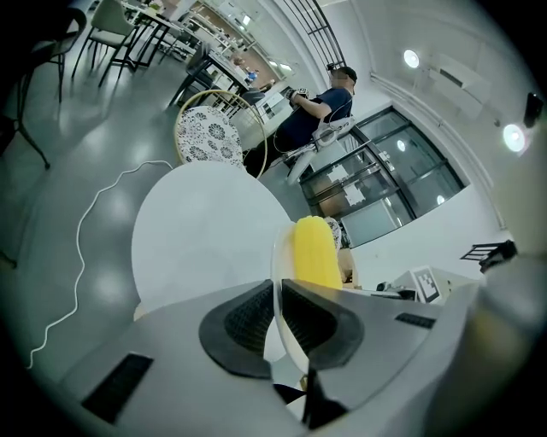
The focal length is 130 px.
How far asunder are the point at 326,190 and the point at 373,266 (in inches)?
98.90

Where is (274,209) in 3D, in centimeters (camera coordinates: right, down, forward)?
(-0.2, -3.1, 46.4)

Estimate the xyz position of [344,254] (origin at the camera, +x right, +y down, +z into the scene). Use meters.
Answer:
(1.374, 0.736, 2.360)

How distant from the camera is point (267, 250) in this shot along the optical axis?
13.23 inches

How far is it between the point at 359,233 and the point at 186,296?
3837mm

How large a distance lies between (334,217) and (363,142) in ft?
8.774

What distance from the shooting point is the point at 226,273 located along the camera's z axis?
0.692 feet

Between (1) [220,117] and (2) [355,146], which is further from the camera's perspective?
(2) [355,146]

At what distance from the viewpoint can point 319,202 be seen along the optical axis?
3891 mm

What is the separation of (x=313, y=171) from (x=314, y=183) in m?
0.484

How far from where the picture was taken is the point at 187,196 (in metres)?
0.206

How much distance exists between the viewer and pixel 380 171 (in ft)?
9.972

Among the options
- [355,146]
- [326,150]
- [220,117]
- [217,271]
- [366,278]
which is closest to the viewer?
[217,271]

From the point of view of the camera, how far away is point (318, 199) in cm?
391.7

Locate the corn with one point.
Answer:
(314, 252)

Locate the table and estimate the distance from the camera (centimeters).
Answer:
(205,230), 21.4 centimeters

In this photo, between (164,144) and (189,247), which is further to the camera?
(164,144)

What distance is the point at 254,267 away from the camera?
27.3 cm

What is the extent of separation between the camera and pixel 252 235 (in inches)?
12.50
